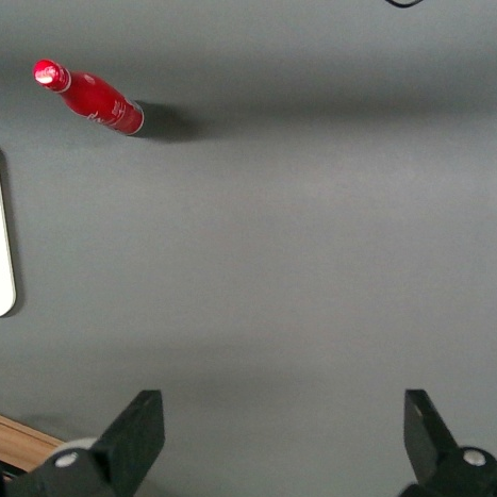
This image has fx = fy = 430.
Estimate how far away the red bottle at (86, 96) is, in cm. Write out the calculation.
Real span ≈ 4.2 cm
Endpoints: (78, 114), (97, 76)
Apparent span = √((97 − 78)² + (114 − 76)²) = 42 px
Distance from the camera = focal length × real span ÷ apparent span = 430 × 4.2 ÷ 42 = 43.0 cm
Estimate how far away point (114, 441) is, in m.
0.113
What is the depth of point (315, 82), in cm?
56.0
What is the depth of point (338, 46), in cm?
55.2
